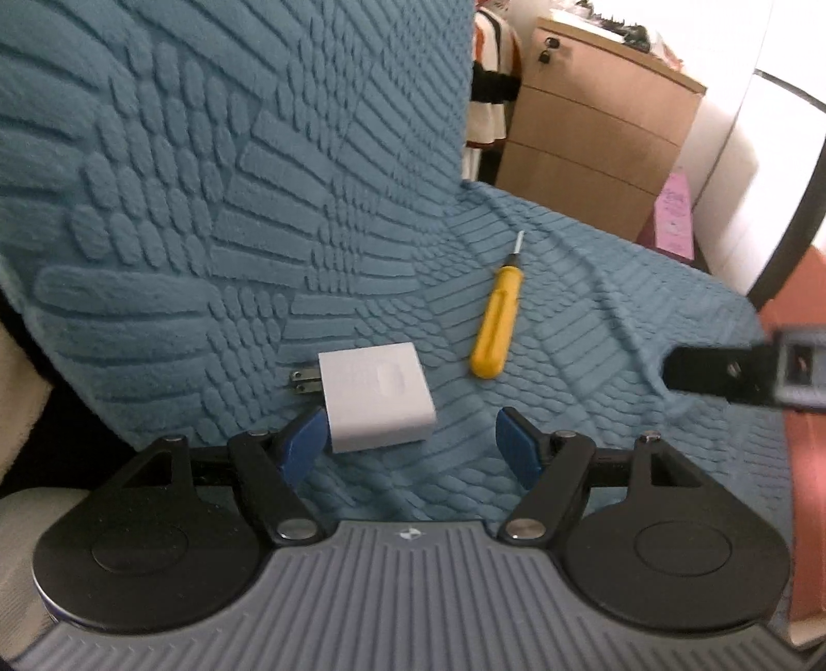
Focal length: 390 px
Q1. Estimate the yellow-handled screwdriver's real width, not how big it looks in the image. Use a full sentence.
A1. A grasp on the yellow-handled screwdriver requires a jaw opening of about 2.3 cm.

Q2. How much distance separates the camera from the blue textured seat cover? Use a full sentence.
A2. The blue textured seat cover is at a depth of 26.5 cm.

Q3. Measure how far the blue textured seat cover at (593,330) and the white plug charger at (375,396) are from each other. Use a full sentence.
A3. A string stretched from the blue textured seat cover to the white plug charger would measure 17.5 cm.

